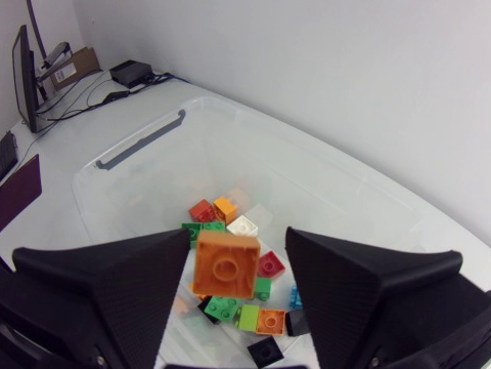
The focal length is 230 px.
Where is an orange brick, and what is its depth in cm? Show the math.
Location: (226, 251)
Edges: (195, 261), (257, 267)
Size in the image = sqrt((257 - 195)^2 + (267 - 261)^2) = 62 px
Real size: about 2.9 cm
Distance = focal length * real size / size in the image = 230 * 2.9 / 62 = 10.8 cm
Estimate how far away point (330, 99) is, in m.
0.416
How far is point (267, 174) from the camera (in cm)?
24.7
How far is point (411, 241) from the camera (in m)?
0.133
